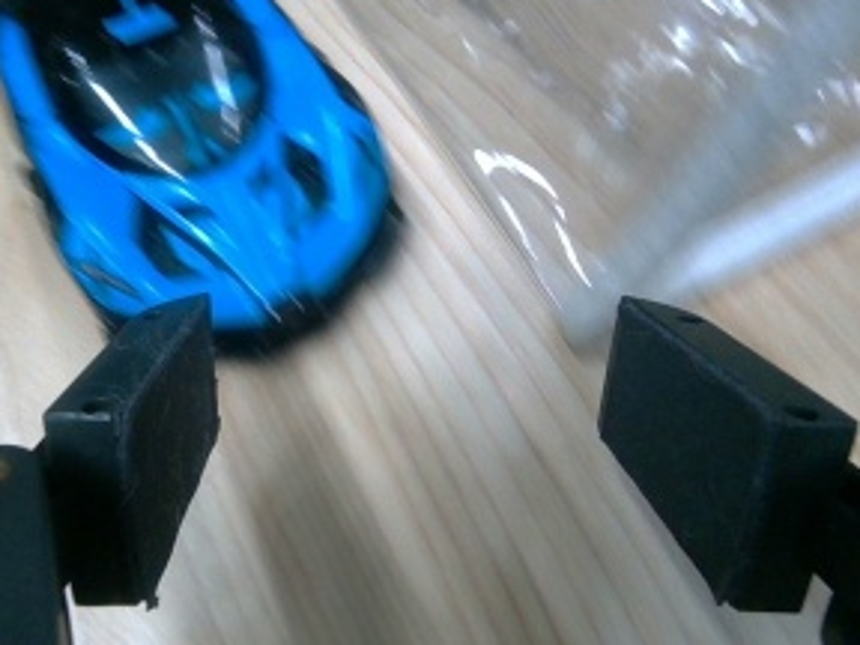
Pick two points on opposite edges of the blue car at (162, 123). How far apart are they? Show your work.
True size ~ 6.2 cm
Opposite edges: (33, 174), (320, 62)
Size in pixels = sqrt((320 - 33)**2 + (174 - 62)**2) = 308 px
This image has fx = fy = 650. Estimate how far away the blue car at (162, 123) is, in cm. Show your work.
Distance = focal length * true size / size in pixels = 650 * 6.2 / 308 = 13.1 cm
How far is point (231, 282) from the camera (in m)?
0.12
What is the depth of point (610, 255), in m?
0.14
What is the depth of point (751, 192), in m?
0.15
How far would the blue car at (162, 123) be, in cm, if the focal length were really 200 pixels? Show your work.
Distance = focal length * true size / size in pixels = 200 * 6.2 / 308 = 4.0 cm
